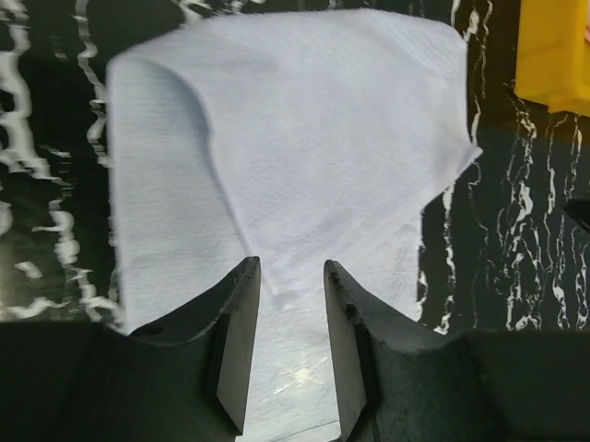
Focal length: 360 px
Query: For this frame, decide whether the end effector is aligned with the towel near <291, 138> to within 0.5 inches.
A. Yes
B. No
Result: B
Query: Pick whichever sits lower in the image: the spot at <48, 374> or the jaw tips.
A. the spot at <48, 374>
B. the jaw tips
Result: A
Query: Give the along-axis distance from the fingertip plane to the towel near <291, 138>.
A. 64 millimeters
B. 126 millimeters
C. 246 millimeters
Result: B
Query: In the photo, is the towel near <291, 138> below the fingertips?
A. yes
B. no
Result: B
